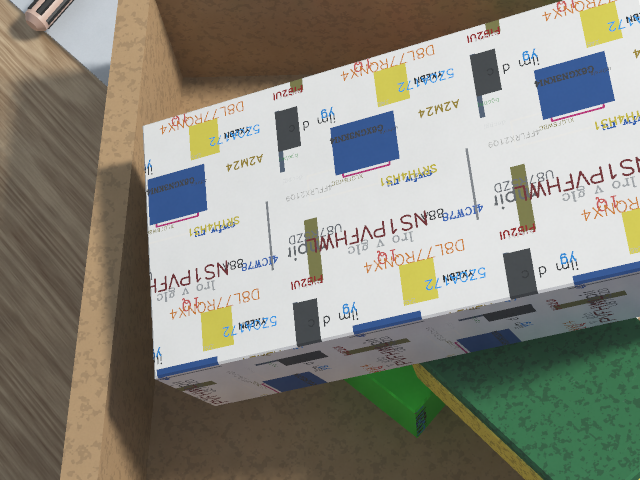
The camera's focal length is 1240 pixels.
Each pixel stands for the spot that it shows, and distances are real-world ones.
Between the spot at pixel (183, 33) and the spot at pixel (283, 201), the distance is 0.158 metres.
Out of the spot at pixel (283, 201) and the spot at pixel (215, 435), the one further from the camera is the spot at pixel (215, 435).
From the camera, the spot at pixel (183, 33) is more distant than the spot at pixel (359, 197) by 0.138 metres.
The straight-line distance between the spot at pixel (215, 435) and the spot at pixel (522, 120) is 0.199 metres.
